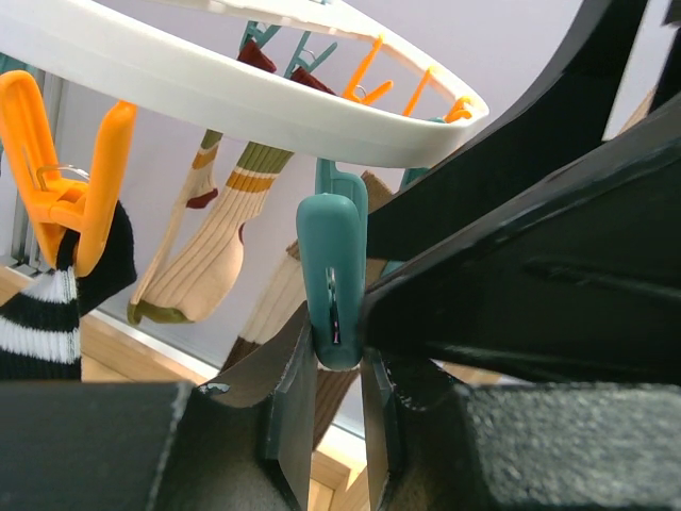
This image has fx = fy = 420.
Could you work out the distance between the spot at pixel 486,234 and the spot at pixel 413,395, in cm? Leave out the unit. 3.4
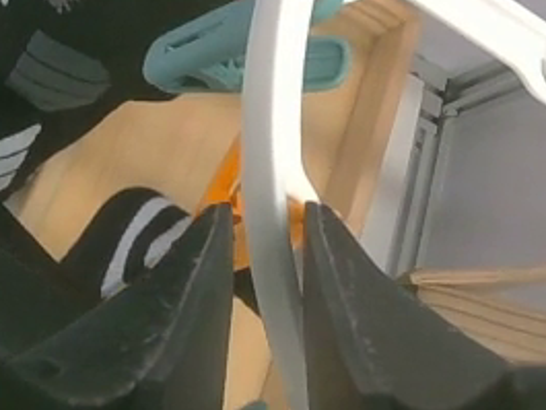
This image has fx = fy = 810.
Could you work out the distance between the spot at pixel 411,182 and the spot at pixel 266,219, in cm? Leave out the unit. 62.9
